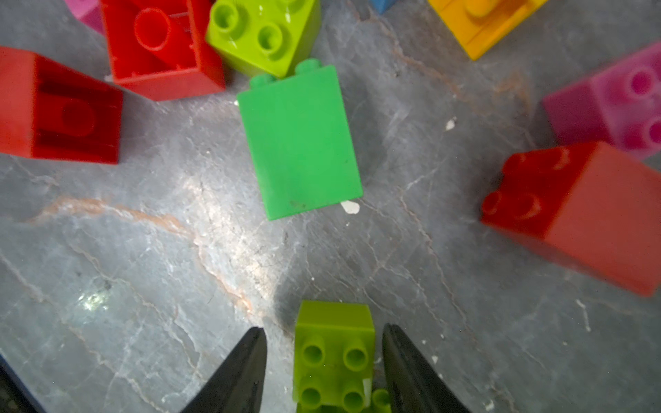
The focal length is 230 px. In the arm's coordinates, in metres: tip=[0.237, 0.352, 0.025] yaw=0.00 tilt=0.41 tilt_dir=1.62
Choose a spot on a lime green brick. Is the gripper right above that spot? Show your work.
Lime green brick: pixel (334, 353)
Where the gripper would land: (325, 337)
Gap right in the image ~ 0.004 m
Gap up in the image ~ -0.003 m
Image right, in the arm's axes = (cos(yaw), sin(yaw)) = (cos(0.00), sin(0.00)) = (1.000, 0.000)
Image up, in the arm's axes = (-sin(yaw), cos(yaw)) = (0.000, 1.000)
Move = gap right * image right + gap up * image up = 0.004 * (1.000, 0.000) + (-0.003) * (0.000, 1.000) = (0.004, -0.003) m
Target = tip + move = (0.237, 0.352) + (0.004, -0.003) = (0.241, 0.349) m
Length of the move = sqrt(0.004**2 + (-0.003)**2) = 0.005 m
Lined up (within 0.02 m)? 0.005 < 0.02, so yes
